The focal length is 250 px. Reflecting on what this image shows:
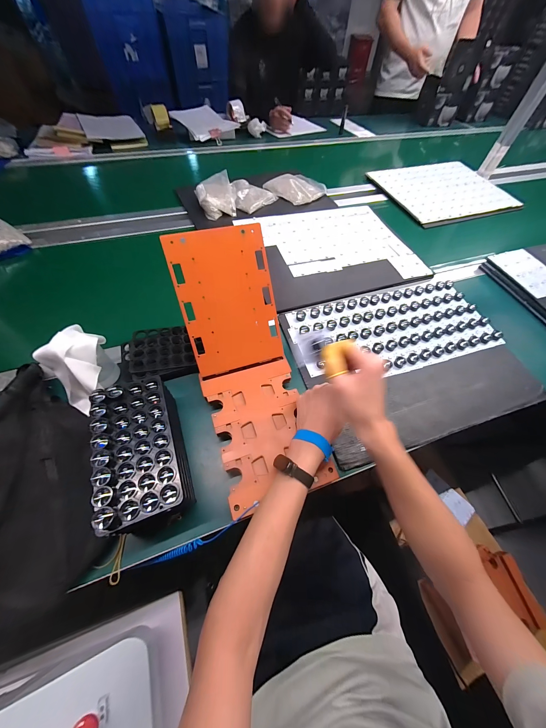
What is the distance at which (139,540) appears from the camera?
36.1 cm

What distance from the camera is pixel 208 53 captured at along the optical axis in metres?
1.69

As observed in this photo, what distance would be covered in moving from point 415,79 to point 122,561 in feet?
7.17

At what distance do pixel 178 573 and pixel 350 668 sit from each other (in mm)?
438

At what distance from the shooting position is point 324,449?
0.37 meters

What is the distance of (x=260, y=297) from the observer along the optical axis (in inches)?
17.61

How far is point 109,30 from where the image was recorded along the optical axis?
152.8cm

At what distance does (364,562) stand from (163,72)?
2773 mm

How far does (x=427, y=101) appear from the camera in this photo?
1312 mm

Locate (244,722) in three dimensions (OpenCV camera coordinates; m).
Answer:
(-0.026, 0.325, 0.224)

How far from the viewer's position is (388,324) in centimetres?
57.5

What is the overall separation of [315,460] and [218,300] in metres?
0.30

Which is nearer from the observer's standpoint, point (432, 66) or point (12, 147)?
point (12, 147)

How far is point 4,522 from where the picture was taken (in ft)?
1.12

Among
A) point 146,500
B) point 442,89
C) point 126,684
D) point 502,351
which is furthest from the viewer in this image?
point 442,89

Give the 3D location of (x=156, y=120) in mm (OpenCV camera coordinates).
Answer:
(-489, -1024, 1078)

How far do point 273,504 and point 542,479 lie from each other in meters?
1.45

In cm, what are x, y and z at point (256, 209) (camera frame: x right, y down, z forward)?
(-5.2, -49.5, 81.4)

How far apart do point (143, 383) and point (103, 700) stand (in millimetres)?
427

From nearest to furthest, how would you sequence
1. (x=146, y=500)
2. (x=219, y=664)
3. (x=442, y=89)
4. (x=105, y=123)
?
(x=219, y=664), (x=146, y=500), (x=105, y=123), (x=442, y=89)

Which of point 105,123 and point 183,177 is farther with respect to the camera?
point 183,177

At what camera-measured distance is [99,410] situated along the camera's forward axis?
355mm

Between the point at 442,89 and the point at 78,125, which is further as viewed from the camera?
the point at 442,89
